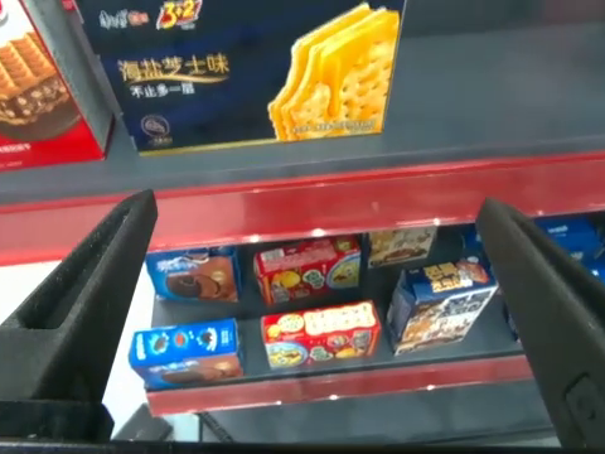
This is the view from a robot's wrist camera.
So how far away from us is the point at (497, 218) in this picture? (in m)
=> 0.116
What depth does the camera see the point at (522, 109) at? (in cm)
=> 29.4
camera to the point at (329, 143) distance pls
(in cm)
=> 26.4
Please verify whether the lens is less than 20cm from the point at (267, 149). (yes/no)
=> No
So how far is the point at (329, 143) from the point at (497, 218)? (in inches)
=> 6.3
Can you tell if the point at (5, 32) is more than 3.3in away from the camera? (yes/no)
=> Yes
